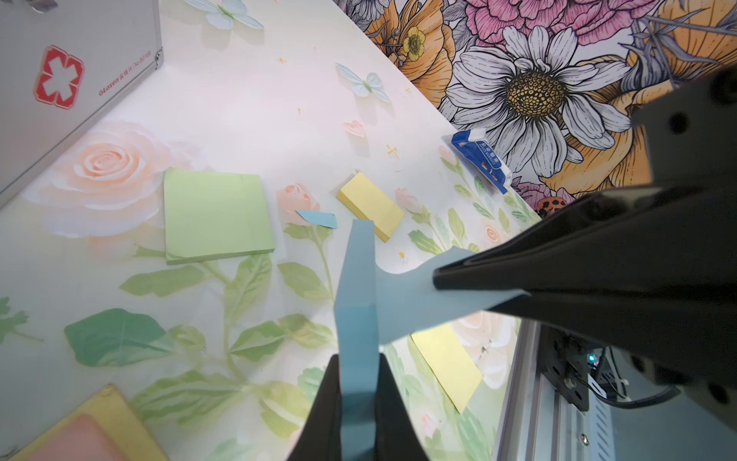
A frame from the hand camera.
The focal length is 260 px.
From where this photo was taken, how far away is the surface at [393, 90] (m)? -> 0.531 m
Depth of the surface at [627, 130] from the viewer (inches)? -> 18.9 in
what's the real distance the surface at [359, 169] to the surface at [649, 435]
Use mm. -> 521 mm
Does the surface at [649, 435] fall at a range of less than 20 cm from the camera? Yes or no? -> No
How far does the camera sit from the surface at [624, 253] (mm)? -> 72 mm
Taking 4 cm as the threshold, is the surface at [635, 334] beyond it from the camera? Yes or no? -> Yes
